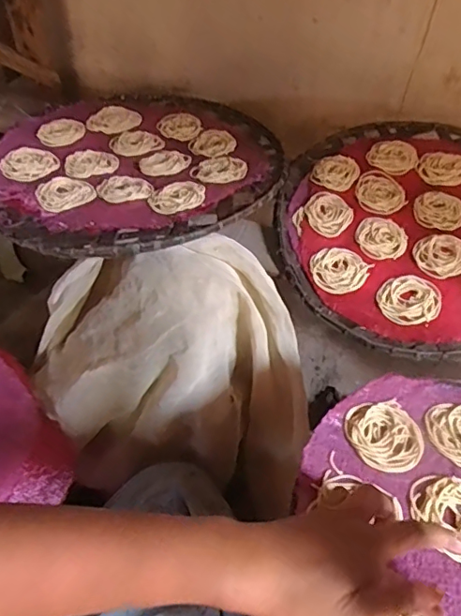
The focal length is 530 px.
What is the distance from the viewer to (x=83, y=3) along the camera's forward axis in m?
1.101

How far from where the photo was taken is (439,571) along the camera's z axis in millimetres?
395

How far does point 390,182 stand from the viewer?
75.7 centimetres

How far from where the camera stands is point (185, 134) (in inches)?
32.08

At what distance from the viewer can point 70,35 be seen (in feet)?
3.755

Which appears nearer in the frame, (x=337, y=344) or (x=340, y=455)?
(x=340, y=455)

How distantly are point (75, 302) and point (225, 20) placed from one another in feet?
2.156

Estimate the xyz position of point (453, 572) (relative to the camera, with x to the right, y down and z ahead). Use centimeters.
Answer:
(17.2, 20.4, 39.5)

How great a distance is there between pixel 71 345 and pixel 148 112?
0.411 meters

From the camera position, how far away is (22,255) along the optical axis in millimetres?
1143

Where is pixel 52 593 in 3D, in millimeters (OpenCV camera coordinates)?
(-97, 157, 289)

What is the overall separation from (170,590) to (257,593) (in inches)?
1.98

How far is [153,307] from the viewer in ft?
1.925

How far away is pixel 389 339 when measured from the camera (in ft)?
2.022

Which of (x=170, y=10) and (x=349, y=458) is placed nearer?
(x=349, y=458)

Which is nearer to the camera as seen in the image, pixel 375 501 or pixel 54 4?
pixel 375 501

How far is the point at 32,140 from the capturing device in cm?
79.2

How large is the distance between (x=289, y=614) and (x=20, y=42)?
109.3 centimetres

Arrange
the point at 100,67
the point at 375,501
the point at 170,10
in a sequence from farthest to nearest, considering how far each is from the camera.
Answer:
the point at 100,67, the point at 170,10, the point at 375,501

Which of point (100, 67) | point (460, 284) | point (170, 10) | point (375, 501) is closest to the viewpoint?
point (375, 501)

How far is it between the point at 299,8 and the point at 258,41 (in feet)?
0.337

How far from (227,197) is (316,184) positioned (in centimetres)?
16.6

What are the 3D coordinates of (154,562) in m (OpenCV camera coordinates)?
(-0.044, 0.146, 0.301)
